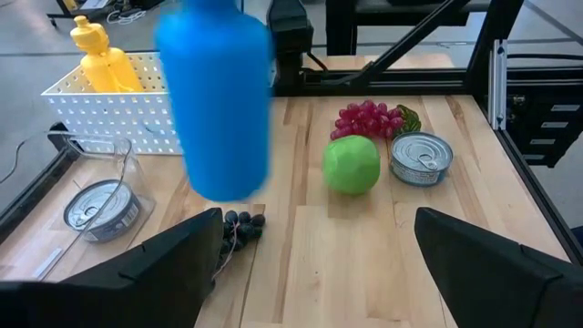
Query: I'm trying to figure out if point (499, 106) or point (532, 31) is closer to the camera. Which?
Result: point (499, 106)
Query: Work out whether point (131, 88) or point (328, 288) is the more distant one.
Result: point (131, 88)
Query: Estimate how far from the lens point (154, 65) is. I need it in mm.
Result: about 543 mm
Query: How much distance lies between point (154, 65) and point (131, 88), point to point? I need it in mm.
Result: about 64 mm
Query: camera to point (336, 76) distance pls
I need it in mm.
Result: about 626 mm
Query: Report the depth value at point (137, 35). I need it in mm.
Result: about 3502 mm
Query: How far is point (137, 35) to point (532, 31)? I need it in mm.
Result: about 4268 mm
